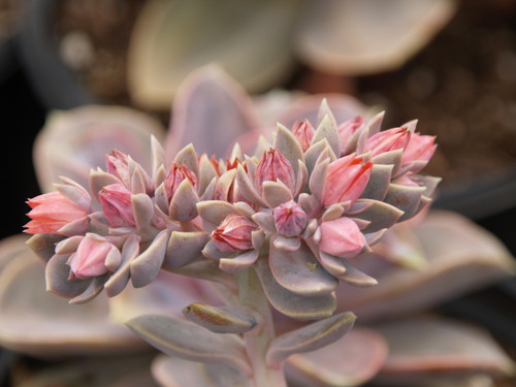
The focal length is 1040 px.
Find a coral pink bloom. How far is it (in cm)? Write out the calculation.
Position in the image: (52, 214)
Edges: (24, 226), (88, 211)
Size in pixels = √((88 − 24)² + (226 − 211)²) = 66 px
True size ≈ 1.3 cm
Distance from the camera = focal length × true size / size in pixels = 1040 × 1.3 / 66 = 20.5 cm
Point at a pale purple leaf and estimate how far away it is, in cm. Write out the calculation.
Position in the image: (191, 341)
Edges: (128, 321), (248, 360)
Size in pixels = √((248 − 128)² + (360 − 321)²) = 126 px
True size ≈ 2.7 cm
Distance from the camera = focal length × true size / size in pixels = 1040 × 2.7 / 126 = 22.3 cm
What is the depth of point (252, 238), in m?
0.199
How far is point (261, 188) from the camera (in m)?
0.202
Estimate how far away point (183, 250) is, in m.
0.203
